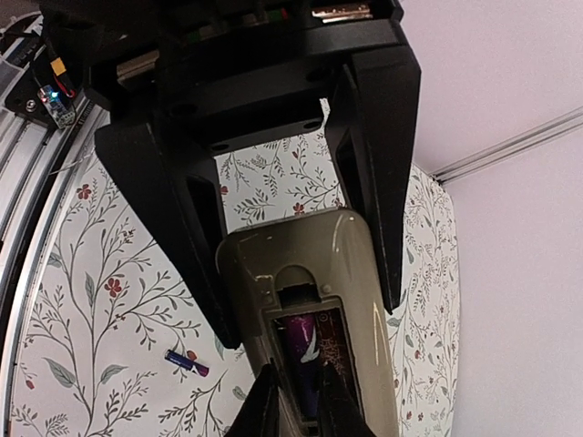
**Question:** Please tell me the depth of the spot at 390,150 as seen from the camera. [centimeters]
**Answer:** The spot at 390,150 sits about 7.8 cm away.

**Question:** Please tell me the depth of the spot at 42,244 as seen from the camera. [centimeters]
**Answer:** The spot at 42,244 sits about 21.1 cm away.

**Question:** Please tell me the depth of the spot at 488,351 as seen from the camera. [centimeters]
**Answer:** The spot at 488,351 sits about 50.1 cm away.

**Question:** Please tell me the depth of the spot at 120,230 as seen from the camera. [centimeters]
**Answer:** The spot at 120,230 sits about 25.7 cm away.

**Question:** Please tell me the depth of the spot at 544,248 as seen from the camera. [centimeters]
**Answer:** The spot at 544,248 sits about 47.6 cm away.

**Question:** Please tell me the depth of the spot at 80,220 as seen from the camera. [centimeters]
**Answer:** The spot at 80,220 sits about 23.6 cm away.

